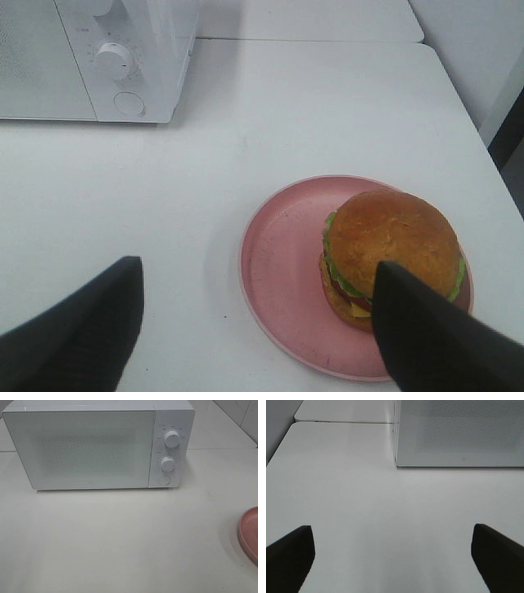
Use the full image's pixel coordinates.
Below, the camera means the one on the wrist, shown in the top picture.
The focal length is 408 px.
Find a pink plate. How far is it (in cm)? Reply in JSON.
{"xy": [279, 269], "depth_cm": 38.9}
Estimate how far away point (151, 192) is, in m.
0.47
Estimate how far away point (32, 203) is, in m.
0.45
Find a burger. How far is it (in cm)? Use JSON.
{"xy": [393, 252], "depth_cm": 28.1}
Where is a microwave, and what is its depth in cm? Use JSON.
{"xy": [99, 57], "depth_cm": 43.7}
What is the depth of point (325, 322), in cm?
35.5
